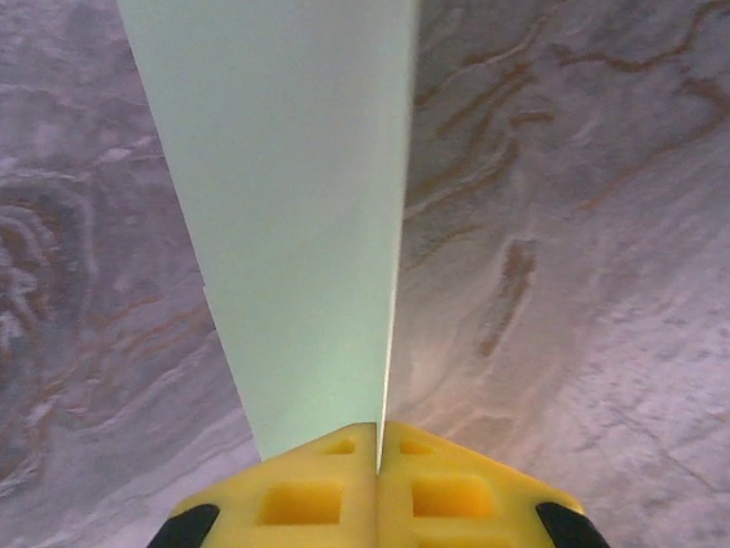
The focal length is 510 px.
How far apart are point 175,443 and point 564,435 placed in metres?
0.085

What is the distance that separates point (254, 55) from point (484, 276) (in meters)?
0.071

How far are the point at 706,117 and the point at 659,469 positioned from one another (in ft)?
0.215

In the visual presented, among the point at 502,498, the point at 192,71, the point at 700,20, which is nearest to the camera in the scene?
the point at 502,498

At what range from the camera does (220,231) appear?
115 millimetres

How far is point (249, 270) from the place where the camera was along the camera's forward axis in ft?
0.371

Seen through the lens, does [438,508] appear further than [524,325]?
No

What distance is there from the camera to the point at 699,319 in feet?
0.301

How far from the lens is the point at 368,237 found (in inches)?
4.19

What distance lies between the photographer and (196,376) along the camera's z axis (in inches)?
4.58

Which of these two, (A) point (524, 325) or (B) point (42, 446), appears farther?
(B) point (42, 446)

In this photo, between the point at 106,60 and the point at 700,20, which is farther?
the point at 106,60

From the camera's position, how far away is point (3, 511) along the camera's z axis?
129mm

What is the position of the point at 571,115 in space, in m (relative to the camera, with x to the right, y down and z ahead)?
(0.040, -0.031, 0.098)

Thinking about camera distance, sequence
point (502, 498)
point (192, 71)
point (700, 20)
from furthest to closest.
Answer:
point (192, 71) → point (700, 20) → point (502, 498)

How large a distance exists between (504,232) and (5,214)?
0.412 feet

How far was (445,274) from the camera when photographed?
103mm

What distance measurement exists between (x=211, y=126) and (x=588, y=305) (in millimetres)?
90

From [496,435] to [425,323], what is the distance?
0.026m

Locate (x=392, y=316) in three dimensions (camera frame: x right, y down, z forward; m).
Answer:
(0.006, 0.009, 0.105)

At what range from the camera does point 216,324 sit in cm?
11.6

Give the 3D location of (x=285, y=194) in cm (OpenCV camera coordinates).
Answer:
(-1.7, -1.7, 11.1)

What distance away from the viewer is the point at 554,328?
0.321 ft
